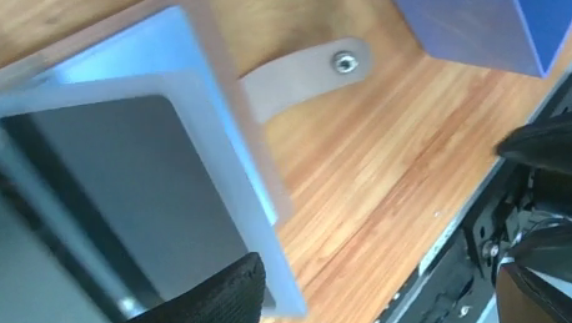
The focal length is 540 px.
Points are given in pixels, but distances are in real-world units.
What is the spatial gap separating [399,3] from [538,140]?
141 mm

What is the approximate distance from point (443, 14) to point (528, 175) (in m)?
0.20

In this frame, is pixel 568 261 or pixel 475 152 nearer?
pixel 568 261

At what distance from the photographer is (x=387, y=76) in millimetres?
280

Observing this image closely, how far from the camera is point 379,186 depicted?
0.972 ft

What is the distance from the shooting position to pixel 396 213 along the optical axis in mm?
314

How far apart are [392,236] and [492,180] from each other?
120 millimetres

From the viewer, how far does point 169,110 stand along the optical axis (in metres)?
0.14

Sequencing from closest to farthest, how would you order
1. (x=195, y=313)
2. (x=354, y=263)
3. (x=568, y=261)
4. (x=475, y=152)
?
(x=195, y=313) < (x=568, y=261) < (x=354, y=263) < (x=475, y=152)

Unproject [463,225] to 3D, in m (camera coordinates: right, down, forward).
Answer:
(0.128, 0.046, 0.371)

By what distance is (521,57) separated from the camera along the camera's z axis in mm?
238

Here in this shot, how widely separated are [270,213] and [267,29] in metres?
0.08

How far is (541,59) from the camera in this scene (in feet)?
0.81

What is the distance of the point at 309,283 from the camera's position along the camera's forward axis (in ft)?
0.90

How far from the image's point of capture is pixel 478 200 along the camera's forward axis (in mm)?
378

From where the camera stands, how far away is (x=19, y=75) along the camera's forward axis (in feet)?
0.56

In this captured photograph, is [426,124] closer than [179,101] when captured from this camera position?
No

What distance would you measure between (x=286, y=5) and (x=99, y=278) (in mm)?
126

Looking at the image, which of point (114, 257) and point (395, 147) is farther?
point (395, 147)

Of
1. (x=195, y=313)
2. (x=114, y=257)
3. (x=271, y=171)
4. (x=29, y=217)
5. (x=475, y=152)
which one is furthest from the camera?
(x=475, y=152)

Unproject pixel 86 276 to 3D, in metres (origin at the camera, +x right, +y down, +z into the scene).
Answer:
(-0.063, 0.037, 0.185)

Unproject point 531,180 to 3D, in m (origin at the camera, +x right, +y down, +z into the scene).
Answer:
(0.193, 0.014, 0.400)

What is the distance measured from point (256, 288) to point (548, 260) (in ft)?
0.25
